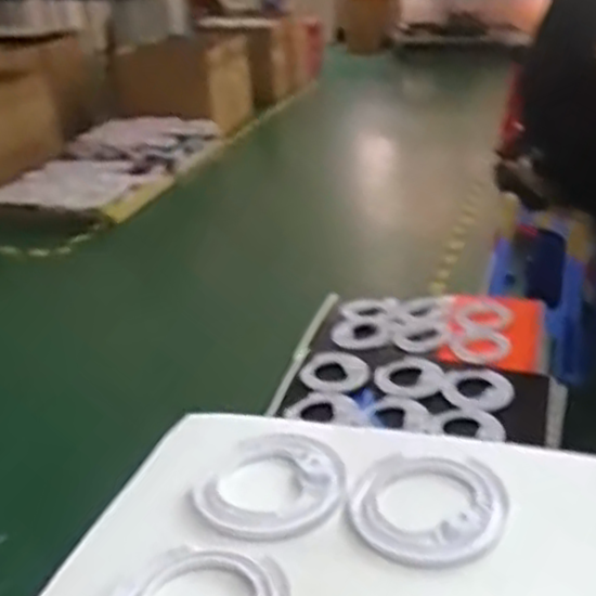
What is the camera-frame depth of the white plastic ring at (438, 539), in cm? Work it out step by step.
Edge pixels: (347, 511), (508, 511)
Real size across the line of sight ≈ 13.7 cm
Size in the image = 508 - 347 = 161 px
Focal length ≈ 810 px
Distance from the camera = focal length * real size / size in the image = 810 * 13.7 / 161 = 68.9 cm
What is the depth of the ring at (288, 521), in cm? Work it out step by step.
Edge pixels: (191, 491), (344, 491)
Real size across the line of sight ≈ 13.9 cm
Size in the image = 344 - 191 = 153 px
Distance from the camera = focal length * real size / size in the image = 810 * 13.9 / 153 = 73.6 cm
